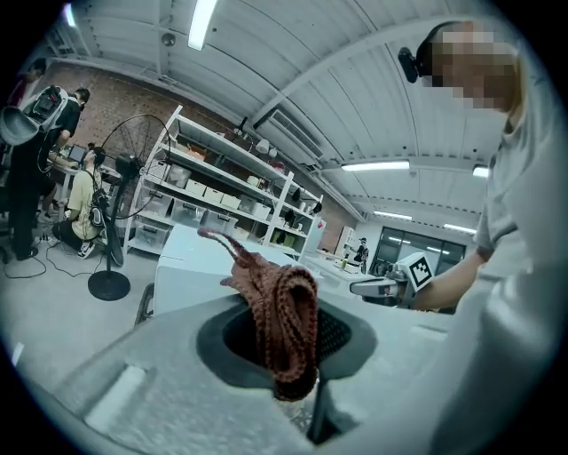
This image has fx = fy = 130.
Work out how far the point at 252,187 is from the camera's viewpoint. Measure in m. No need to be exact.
2.0 m
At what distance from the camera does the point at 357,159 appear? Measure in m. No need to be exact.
2.5 m
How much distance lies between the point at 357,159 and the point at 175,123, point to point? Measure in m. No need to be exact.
3.4 m
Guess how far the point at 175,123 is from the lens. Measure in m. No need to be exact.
1.3 m
